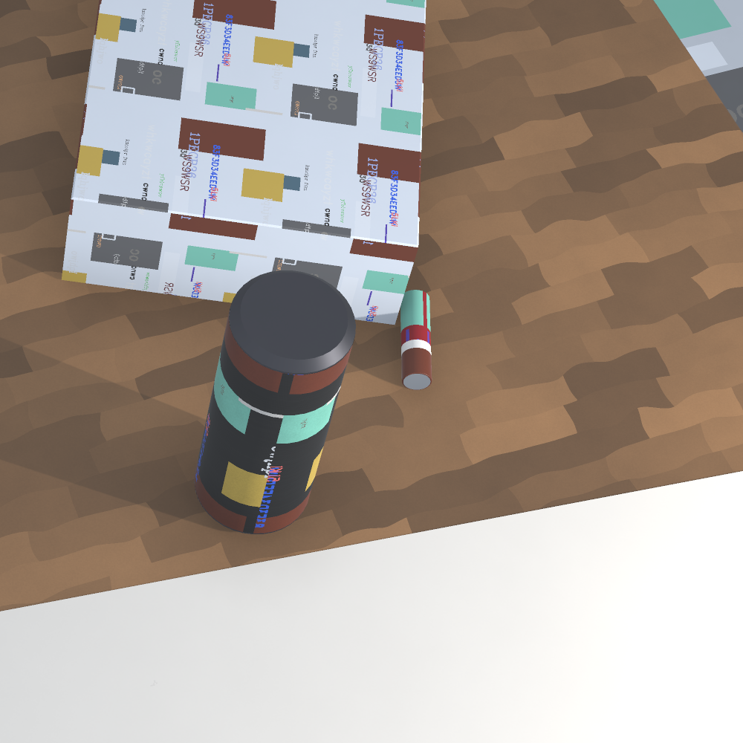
> Camera-to-pixel (356,510) range? I need it in inches.
44.0
> distance from camera to the battery at (415,340)? I need it in inches.
45.7
> Pixel (719,7) and the can at (273,400): which one is nearer to the camera?
can at (273,400)
> Pixel (50,400) to the can at (273,400), how far? I need it in inches.
6.1
> distance camera pixel (377,307)
I need it in inches.
46.1
> In this picture, how far from the camera is pixel (367,547)? I need it in inches.
43.5
> Pixel (90,245): more than 100 inches from the lens or not?
no
